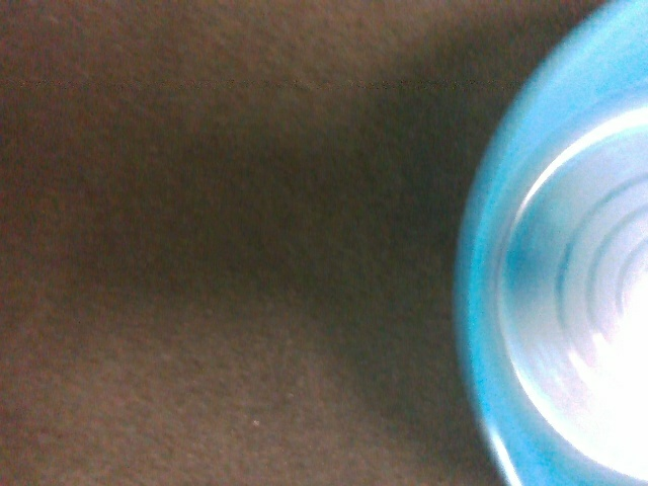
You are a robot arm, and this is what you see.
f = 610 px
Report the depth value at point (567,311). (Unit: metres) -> 0.142 metres
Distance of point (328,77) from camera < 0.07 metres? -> No
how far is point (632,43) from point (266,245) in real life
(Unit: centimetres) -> 9.6 centimetres
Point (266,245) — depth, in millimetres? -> 147 millimetres
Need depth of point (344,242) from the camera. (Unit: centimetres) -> 14.6 centimetres
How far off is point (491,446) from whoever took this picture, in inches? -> 5.8 inches
